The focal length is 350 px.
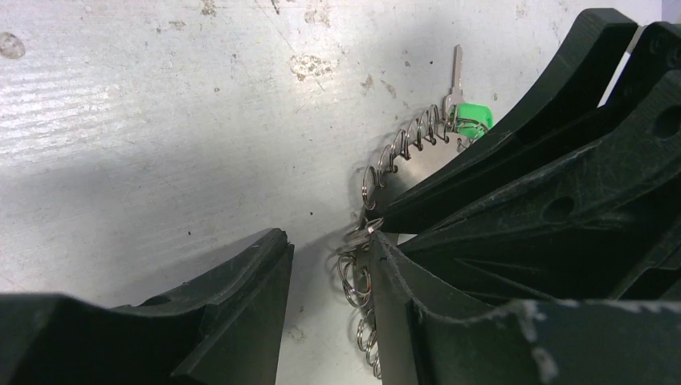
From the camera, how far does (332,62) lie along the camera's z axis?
0.537 ft

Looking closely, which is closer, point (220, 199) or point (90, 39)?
point (90, 39)

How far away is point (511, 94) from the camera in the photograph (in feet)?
0.865

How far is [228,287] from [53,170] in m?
0.071

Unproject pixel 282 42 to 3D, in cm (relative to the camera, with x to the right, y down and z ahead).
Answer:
(-2.4, -6.6, 14.8)

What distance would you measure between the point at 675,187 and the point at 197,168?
0.145m

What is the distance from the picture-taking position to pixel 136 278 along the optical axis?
0.120 meters

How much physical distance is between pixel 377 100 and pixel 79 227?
0.458ft

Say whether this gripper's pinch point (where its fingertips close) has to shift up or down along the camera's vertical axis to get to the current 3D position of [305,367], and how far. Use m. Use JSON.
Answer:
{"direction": "down", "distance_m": 0.065}

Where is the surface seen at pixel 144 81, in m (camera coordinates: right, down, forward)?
(-0.066, -0.040, 0.118)

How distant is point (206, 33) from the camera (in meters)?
0.129

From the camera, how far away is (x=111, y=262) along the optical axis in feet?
0.378

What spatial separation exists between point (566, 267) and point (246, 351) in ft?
0.364

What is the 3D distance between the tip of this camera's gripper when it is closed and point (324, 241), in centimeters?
1.8

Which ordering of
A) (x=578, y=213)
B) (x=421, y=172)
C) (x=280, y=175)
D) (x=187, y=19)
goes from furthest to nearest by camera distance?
(x=421, y=172)
(x=280, y=175)
(x=187, y=19)
(x=578, y=213)

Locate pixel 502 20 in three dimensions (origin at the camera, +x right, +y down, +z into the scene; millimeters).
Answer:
(119, -128, 250)

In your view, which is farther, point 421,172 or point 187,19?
point 421,172

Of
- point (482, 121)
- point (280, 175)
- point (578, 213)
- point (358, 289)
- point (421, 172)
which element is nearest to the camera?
point (578, 213)

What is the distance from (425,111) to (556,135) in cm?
8.4

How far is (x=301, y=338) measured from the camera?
0.163 m

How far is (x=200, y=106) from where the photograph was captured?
0.424ft

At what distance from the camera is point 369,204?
182 mm

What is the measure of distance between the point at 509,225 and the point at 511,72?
0.644 ft

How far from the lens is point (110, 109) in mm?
113

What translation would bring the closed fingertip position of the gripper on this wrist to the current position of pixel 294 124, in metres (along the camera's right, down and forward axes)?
(-0.014, -0.049, 0.004)

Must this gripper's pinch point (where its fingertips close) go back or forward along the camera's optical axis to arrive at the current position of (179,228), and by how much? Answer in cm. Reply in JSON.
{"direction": "back", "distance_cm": 2.2}

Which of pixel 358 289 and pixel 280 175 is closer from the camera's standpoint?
pixel 280 175
